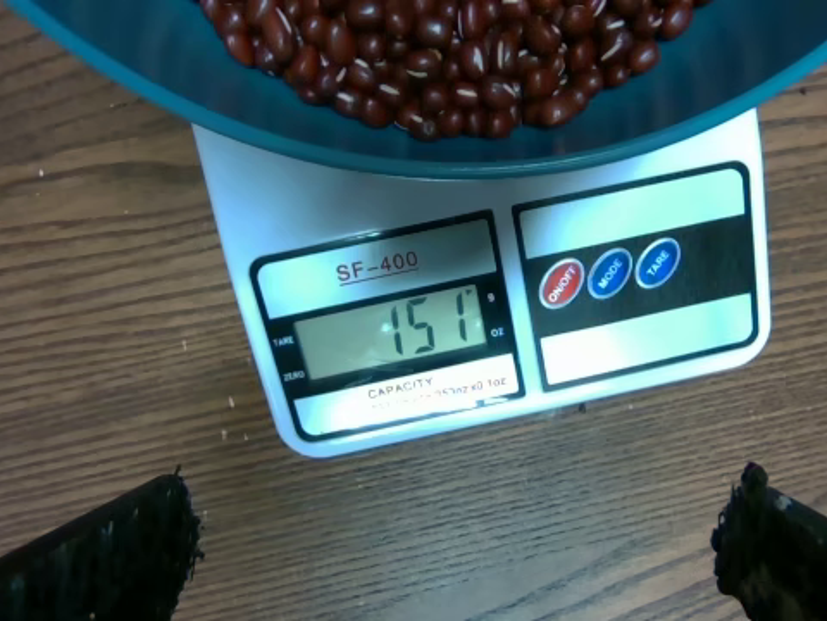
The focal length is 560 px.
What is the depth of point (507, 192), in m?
0.154
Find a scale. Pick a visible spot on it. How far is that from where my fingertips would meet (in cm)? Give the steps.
Where the fingertips would meet: pixel (465, 509), depth ≈ 9.5 cm
Scale: pixel (459, 304), depth ≈ 16.0 cm
Forward = object depth - fingertip depth = 16.0 - 9.5 = 6.5 cm
Right of the fingertips ≈ -0.2 cm
Down from the fingertips ≈ -3.6 cm
Total distance = √(forward² + right² + down²) = √(6.5² + (-0.2)² + (-3.6)²) = 7.4 cm
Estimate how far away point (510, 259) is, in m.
0.158
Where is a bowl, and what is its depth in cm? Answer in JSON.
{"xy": [753, 43], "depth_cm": 9.2}
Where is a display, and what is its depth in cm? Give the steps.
Pixel: (417, 326)
Edge pixels: (301, 352), (480, 313)
Size in the image = √((480 - 301)² + (352 - 313)²) = 183 px
Real size ≈ 5.2 cm
Depth = focal length × real size / size in the image = 560 × 5.2 / 183 = 15.9 cm
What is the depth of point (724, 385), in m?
0.188
